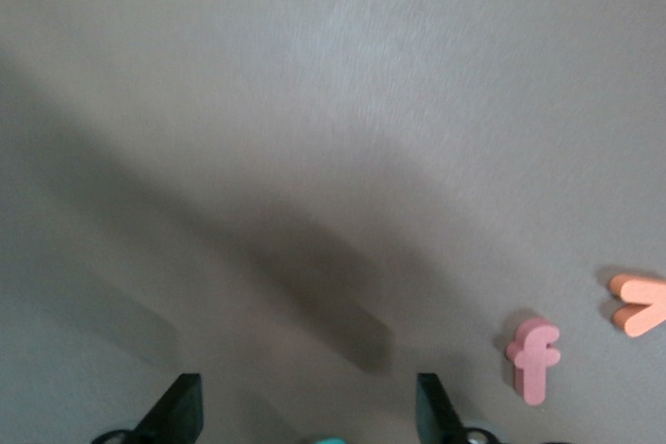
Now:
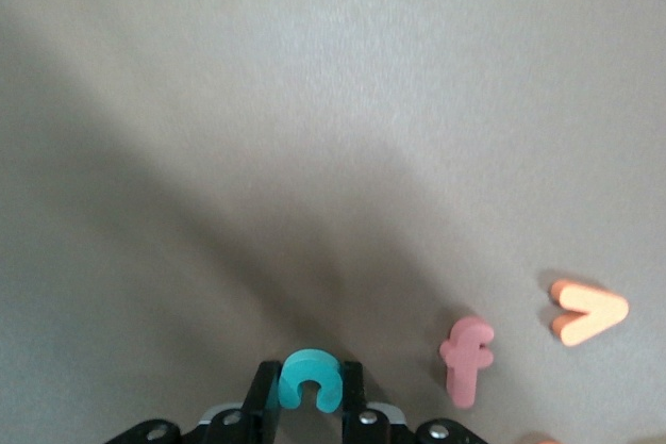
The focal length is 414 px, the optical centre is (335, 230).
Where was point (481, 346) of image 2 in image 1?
[548, 346]
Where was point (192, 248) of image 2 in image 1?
[262, 282]
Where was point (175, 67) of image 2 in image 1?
[232, 114]
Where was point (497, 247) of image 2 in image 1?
[554, 250]
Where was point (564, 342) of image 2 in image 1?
[628, 333]
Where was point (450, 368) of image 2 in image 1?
[519, 370]
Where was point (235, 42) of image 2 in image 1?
[287, 84]
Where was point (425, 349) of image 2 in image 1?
[491, 353]
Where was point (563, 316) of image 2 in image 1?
[624, 309]
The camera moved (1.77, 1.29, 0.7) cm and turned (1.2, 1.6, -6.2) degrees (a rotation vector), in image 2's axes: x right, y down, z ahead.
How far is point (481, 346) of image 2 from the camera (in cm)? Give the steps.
Same point in image 1: (548, 346)
Lens distortion: small
Corrected for the turn = (548, 346) rotated by (-1.2, -1.6, 6.2) degrees = (521, 375)
Shift in x = 521 - 481 = 40 px
Pixels from centre = 521 - 335 = 186 px
Depth = (focal length × move right - pixels from centre × move ahead) / shift = (414 × 1.77 - 186 × 0.7) / 40 = (732.78 - 130.2) / 40 = 602.58 / 40 = 15.1 cm
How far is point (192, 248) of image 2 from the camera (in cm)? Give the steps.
Same point in image 1: (262, 282)
Lens distortion: small
Corrected for the turn = (262, 282) rotated by (-1.2, -1.6, 6.2) degrees = (244, 282)
Shift in x = 244 - 192 = 52 px
Pixels from centre = 244 - 335 = -91 px
Depth = (focal length × move right - pixels from centre × move ahead) / shift = (414 × 1.77 - (-91) × 0.7) / 52 = (732.78 - (-63.7)) / 52 = 796.48 / 52 = 15.3 cm
